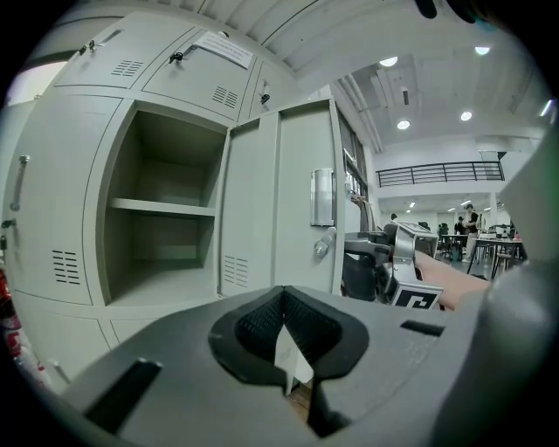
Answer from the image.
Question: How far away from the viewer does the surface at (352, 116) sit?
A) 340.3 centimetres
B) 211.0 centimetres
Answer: A

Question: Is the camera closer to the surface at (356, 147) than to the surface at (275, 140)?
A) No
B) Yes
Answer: A

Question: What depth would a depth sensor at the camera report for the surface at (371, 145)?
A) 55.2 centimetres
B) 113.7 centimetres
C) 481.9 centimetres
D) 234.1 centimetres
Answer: C

